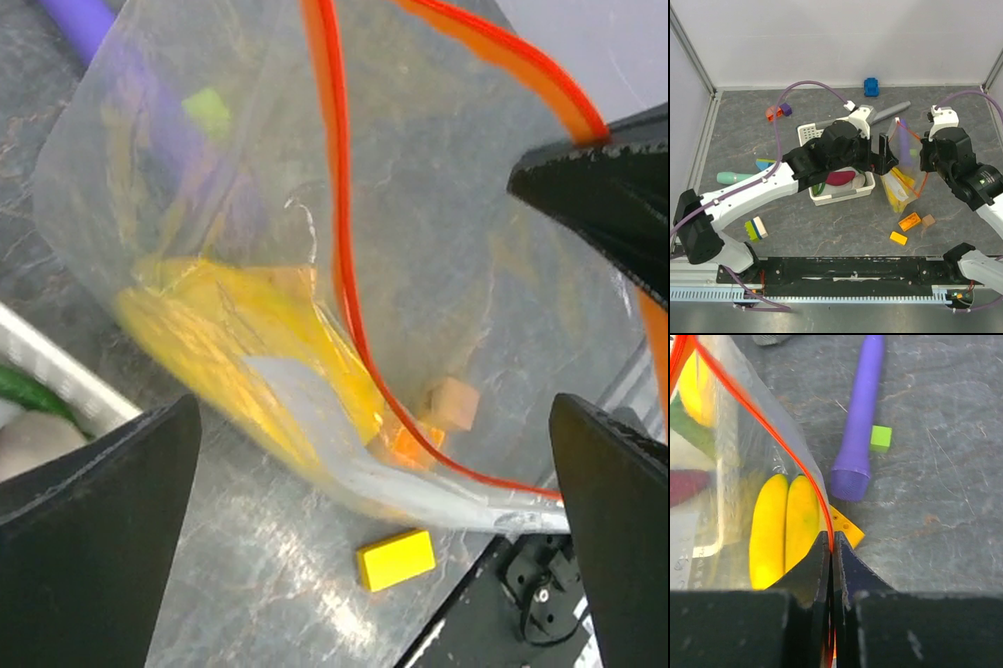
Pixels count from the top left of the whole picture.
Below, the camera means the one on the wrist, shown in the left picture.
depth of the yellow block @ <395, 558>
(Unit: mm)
399
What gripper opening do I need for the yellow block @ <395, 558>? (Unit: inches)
1.2
